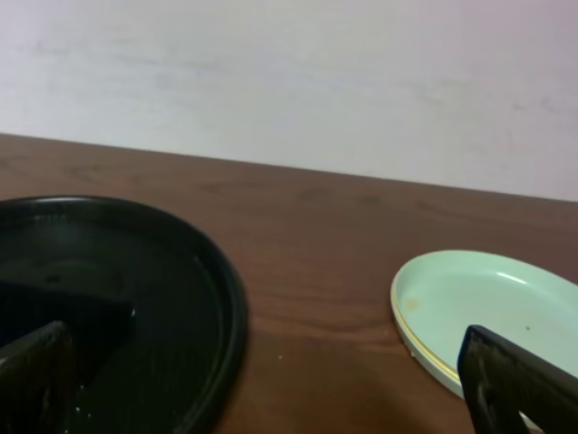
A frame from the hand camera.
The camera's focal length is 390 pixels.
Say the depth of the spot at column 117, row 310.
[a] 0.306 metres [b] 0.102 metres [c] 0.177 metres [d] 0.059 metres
a
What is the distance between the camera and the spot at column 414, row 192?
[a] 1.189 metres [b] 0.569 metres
b
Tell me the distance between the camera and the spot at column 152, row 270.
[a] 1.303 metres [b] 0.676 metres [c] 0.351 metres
c
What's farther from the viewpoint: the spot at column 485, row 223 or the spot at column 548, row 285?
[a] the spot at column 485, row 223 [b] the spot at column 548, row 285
a
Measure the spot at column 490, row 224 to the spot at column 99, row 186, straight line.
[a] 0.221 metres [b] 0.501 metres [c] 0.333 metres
b
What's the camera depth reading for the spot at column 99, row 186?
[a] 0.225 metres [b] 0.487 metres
b
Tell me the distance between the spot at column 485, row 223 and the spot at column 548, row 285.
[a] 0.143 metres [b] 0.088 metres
a
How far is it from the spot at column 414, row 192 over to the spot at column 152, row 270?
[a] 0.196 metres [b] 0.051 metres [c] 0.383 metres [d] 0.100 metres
c
